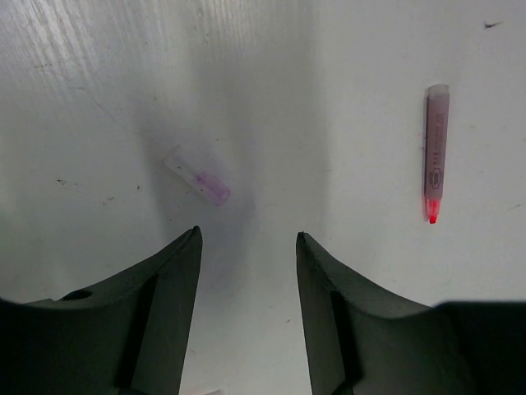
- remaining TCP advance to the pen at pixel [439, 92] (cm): 9.5
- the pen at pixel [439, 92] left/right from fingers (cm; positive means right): +11.3
